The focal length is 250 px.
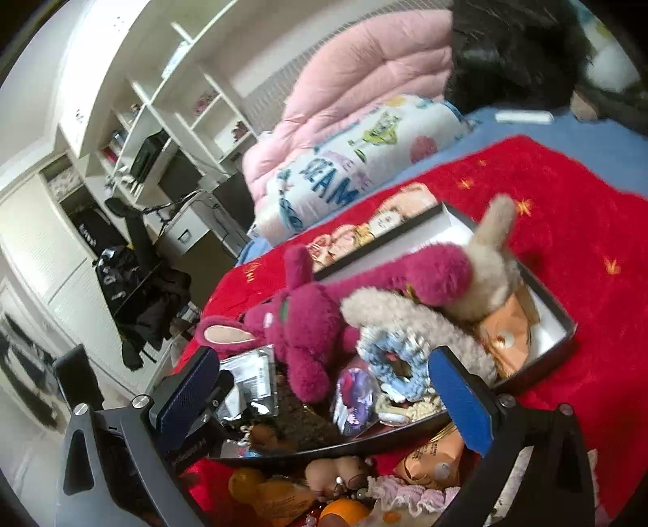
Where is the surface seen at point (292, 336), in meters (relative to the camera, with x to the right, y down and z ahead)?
(-0.027, 0.054, 0.215)

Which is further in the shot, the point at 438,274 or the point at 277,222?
the point at 277,222

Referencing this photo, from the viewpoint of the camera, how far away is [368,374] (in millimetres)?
169

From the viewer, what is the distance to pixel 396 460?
0.424 ft

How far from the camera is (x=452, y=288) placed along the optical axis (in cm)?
13.1

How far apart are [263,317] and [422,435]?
0.732 feet

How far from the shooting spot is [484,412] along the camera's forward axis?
5.7 cm

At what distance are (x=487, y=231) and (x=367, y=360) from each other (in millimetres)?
124

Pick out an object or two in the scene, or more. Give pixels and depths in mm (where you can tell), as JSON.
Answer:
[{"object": "blue crochet ring", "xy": [389, 356]}, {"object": "orange ball", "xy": [344, 513]}, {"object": "shallow black box", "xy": [567, 336]}, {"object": "snack packet", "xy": [433, 458], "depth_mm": 96}, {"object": "small brown bear", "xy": [336, 478], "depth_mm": 124}, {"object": "beige plush", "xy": [486, 259], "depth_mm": 135}]

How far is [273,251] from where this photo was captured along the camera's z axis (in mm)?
575

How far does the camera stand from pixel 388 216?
39.1 cm

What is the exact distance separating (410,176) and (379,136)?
14.8 cm

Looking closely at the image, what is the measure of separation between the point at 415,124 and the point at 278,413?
60.1 centimetres

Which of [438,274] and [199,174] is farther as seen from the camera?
[199,174]

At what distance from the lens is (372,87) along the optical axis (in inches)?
27.23

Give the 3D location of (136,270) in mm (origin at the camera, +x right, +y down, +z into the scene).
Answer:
(-959, -21, 1019)

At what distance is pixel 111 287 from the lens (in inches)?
35.41

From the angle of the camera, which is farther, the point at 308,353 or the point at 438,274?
the point at 308,353
